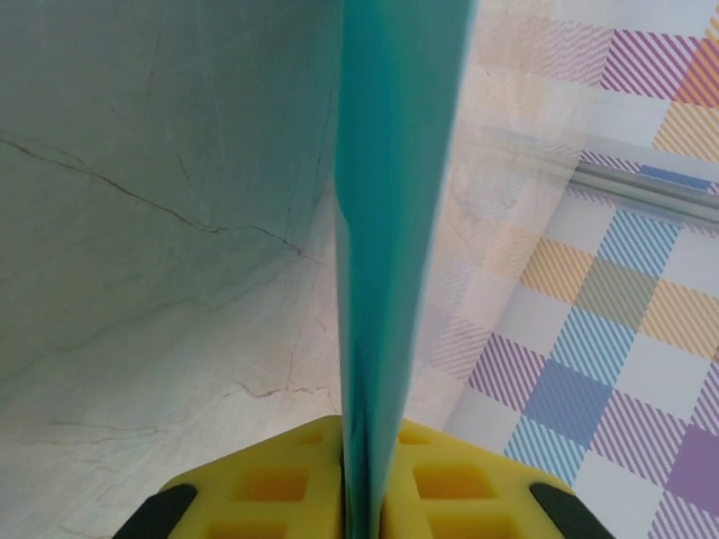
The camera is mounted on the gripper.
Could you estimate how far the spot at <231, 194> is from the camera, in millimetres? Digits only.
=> 104
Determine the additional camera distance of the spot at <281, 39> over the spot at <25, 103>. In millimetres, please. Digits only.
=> 35
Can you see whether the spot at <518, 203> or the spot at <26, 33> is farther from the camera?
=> spot at <518, 203>
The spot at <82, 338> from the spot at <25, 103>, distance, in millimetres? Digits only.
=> 44
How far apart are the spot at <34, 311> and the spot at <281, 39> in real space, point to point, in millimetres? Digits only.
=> 74
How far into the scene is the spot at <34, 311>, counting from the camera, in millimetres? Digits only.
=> 76
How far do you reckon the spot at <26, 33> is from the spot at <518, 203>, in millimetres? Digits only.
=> 387
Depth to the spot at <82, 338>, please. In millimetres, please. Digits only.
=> 86
